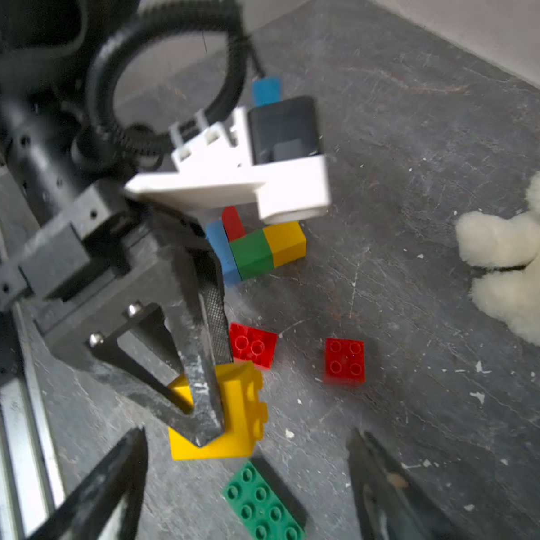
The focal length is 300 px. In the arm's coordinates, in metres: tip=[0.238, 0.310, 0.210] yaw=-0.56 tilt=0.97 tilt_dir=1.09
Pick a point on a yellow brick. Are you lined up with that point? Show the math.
Yellow brick: pixel (243, 397)
Spot straight below the gripper: (278, 446)
Error right in the picture: about -0.009 m
Error up in the picture: about 0.018 m
Picture right, in the arm's axes = (cos(yaw), sin(yaw)) = (cos(-0.56), sin(-0.56)) = (0.847, -0.531)
Picture up, in the arm's axes = (-sin(yaw), cos(yaw)) = (0.531, 0.847)
Move = error right * picture right + error up * picture up = -0.009 * (0.847, -0.531) + 0.018 * (0.531, 0.847) = (0.002, 0.020) m
Goal = tip + move = (0.238, 0.310) + (0.002, 0.020) = (0.240, 0.330) m
Distance to move = sqrt(0.002^2 + 0.020^2) = 0.02010 m
Lined up (within 0.02 m)? 0.02010 >= 0.02, so no
